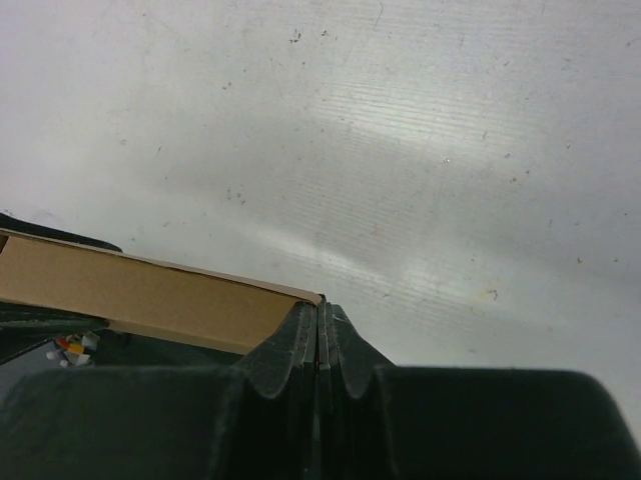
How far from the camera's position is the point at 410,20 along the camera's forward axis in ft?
0.970

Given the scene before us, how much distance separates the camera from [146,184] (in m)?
0.418

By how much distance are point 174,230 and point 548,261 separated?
0.341 m

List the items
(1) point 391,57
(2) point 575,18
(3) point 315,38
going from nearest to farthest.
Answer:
(2) point 575,18 < (1) point 391,57 < (3) point 315,38

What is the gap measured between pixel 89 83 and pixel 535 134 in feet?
1.464

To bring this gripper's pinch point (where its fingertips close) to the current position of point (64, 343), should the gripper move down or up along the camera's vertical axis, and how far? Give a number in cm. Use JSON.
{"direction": "down", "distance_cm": 10.8}

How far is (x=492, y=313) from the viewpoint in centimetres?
29.9

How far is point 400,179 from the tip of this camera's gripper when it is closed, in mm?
190

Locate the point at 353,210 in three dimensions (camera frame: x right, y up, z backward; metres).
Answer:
(0.029, 0.024, -0.332)

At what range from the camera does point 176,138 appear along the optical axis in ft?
1.296

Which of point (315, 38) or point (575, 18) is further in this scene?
point (315, 38)

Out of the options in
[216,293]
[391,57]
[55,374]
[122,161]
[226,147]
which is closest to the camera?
[55,374]

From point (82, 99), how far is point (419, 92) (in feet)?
1.222

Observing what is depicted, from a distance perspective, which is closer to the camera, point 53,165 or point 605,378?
point 605,378

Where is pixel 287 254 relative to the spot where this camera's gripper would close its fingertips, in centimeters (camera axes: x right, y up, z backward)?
(-2.5, 0.4, -21.3)

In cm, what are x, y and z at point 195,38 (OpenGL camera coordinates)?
(-11.6, 19.1, -37.2)

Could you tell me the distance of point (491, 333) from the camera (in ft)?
0.989

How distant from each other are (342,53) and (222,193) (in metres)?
0.167

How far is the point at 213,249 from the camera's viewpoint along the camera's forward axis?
0.394 m

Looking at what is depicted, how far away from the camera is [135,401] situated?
30mm

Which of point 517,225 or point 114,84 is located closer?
point 517,225

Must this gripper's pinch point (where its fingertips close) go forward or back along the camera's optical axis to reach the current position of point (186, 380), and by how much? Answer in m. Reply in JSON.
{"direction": "back", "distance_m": 0.118}

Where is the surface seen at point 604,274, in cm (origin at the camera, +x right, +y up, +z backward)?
(19.6, -2.5, -26.8)

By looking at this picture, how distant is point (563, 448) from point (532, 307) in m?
0.297

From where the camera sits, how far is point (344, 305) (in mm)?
346

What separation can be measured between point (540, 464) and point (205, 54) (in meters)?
0.410

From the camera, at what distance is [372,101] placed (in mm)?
315
